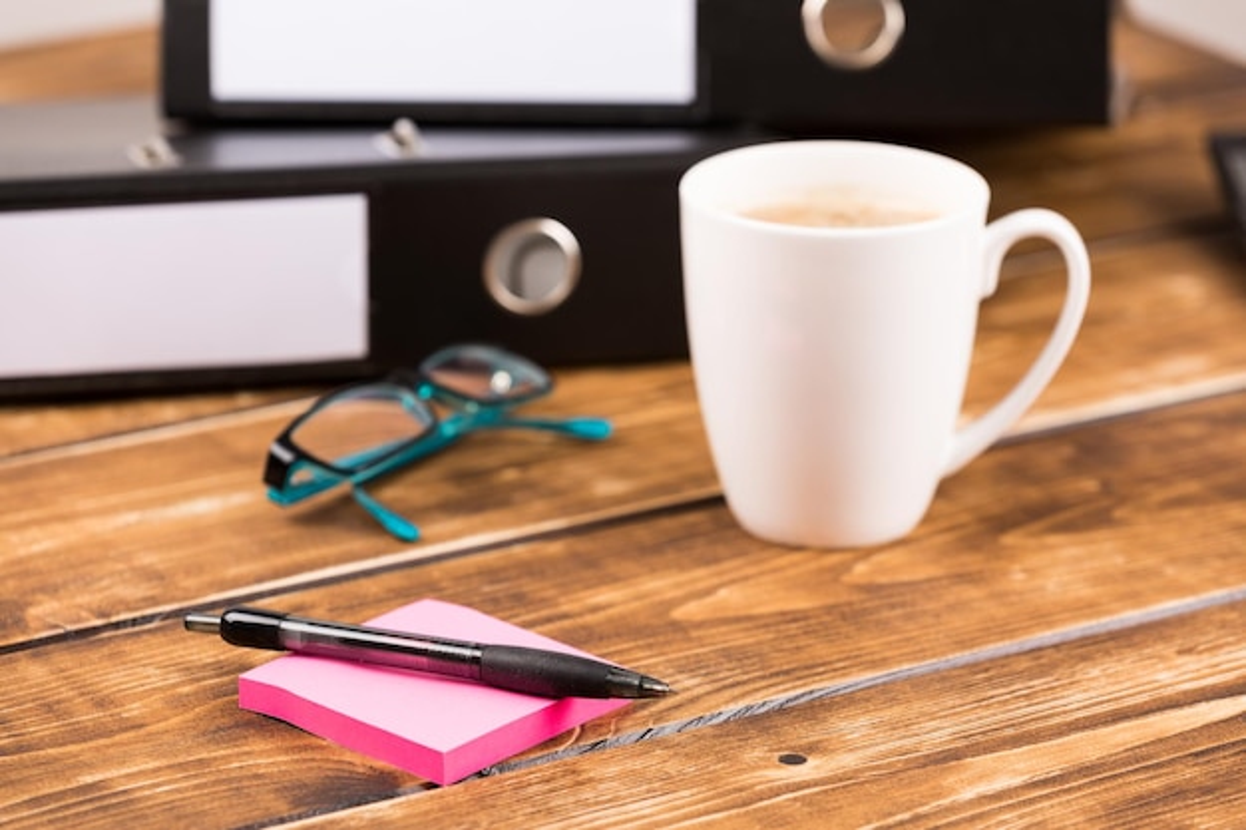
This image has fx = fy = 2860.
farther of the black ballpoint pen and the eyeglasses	the eyeglasses
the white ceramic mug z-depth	82.3 centimeters
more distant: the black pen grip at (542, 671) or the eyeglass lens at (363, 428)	the eyeglass lens
